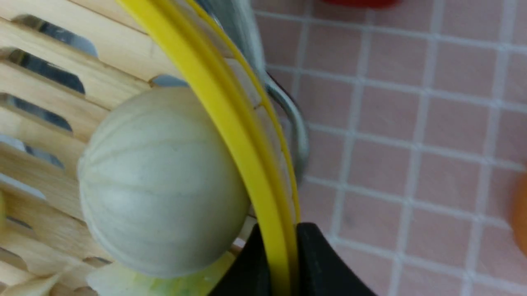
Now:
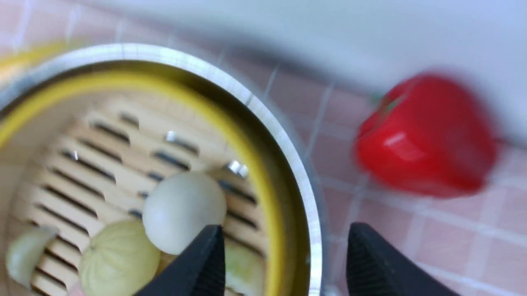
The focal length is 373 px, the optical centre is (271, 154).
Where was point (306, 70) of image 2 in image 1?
out of view
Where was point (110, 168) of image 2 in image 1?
[63, 22]
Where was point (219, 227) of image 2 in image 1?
on the gripper
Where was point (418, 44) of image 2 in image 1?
out of view
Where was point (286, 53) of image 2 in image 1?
out of view
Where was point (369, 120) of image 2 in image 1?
out of view
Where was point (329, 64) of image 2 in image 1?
out of view
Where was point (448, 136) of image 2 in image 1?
out of view
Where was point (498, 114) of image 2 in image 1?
out of view
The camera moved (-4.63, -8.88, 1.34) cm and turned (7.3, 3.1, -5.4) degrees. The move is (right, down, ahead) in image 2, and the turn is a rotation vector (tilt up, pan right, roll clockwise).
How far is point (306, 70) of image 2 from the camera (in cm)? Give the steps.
Match in image 1: out of view, so can't triangulate
Estimated depth ~ 30.5 cm
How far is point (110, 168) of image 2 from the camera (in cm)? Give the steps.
Match in image 1: (63, 22)
Lens distortion: small
With the camera's turn undone = (63, 22) rotated by (-7.3, -3.1, 5.4) degrees = (56, 51)
Shift in y = 51 - 168 = -117 px
Pixels from centre = 51 - 154 = -103 px
Depth = (focal length * move down - pixels from centre * move ahead) / shift = (373 * (-8.88) - (-103) * 1.34) / (-117) = (-3312.24 - (-138.02)) / (-117) = -3174.22 / (-117) = 27.1 cm
